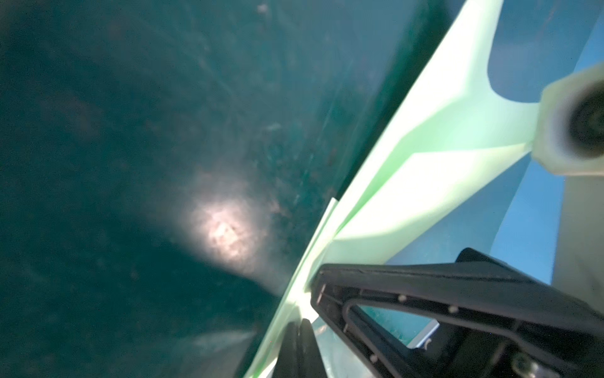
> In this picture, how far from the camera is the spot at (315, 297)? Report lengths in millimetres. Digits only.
92
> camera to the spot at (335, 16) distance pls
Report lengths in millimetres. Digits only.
59
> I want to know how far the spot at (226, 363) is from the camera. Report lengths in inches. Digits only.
3.1
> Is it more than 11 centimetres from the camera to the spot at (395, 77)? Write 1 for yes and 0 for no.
0
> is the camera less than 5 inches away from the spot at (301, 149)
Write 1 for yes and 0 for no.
1
